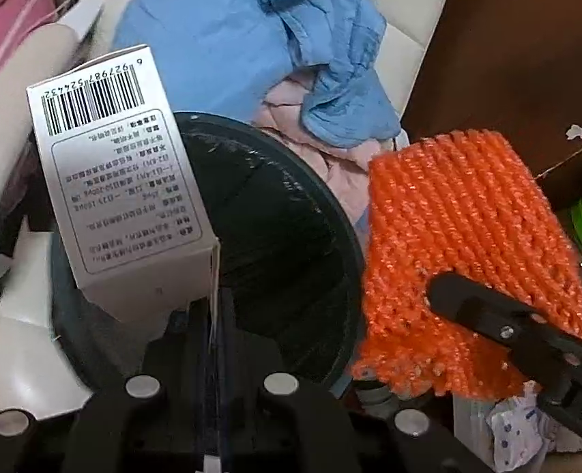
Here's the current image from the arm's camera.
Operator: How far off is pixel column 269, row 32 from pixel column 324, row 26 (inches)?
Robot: approx. 2.4 inches
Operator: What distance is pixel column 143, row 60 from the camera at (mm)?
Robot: approx. 97 millimeters
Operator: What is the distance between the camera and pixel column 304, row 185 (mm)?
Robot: approx. 400 millimeters
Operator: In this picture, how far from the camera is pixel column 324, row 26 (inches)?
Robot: approx. 16.0 inches
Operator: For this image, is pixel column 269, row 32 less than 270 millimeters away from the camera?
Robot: no
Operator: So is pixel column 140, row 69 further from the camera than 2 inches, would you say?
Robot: yes
